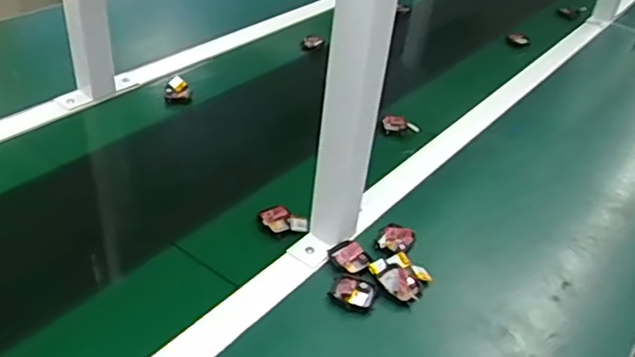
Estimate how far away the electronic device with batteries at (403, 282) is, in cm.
63.7
